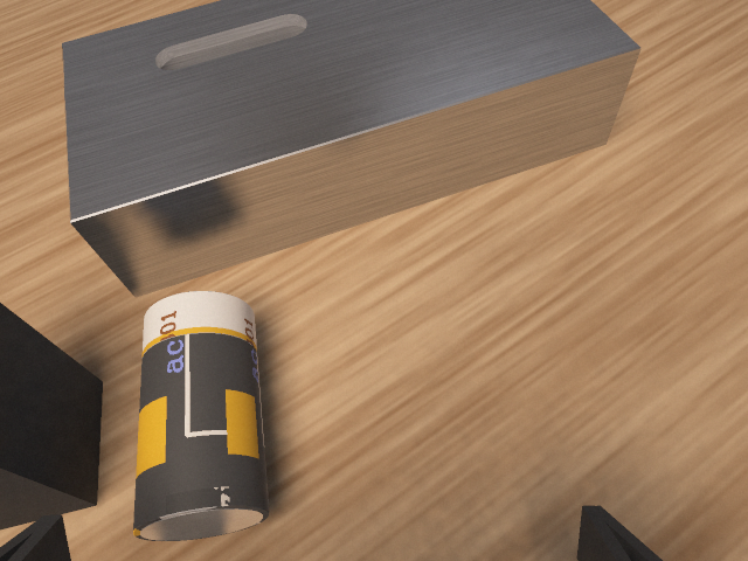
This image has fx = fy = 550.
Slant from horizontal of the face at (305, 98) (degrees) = 0
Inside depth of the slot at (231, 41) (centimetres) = 0.5
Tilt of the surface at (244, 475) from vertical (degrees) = 33
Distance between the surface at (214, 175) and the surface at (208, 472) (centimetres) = 8.6
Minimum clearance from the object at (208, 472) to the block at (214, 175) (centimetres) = 2.7
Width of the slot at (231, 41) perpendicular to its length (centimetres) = 1.6
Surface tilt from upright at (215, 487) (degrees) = 61
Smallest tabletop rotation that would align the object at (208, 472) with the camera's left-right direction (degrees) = 79
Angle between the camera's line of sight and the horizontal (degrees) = 57
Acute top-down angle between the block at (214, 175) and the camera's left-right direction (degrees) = 19
